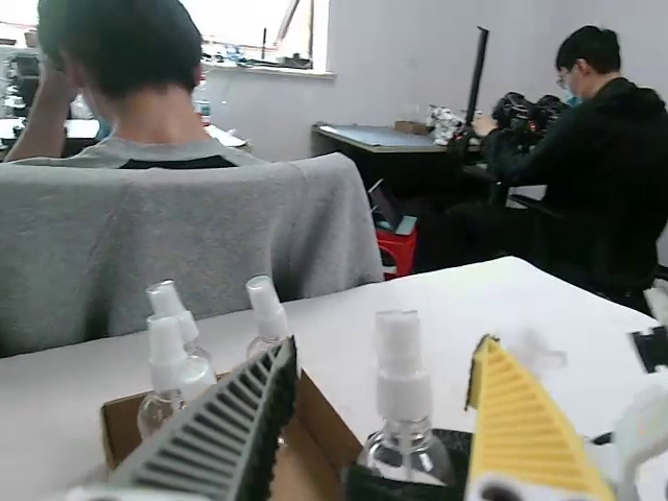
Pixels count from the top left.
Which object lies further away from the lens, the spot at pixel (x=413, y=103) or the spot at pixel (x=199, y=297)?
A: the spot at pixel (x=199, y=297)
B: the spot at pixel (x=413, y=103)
B

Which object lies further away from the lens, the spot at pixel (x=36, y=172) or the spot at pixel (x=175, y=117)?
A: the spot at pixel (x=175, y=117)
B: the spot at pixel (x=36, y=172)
A

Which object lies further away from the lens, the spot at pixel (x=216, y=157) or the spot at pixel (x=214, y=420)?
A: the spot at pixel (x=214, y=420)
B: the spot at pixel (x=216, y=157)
B

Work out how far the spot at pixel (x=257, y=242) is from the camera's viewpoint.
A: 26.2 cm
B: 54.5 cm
B

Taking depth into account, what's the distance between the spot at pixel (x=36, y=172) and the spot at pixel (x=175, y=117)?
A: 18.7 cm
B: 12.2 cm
A

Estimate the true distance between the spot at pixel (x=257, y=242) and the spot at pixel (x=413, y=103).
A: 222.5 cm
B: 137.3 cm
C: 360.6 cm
A

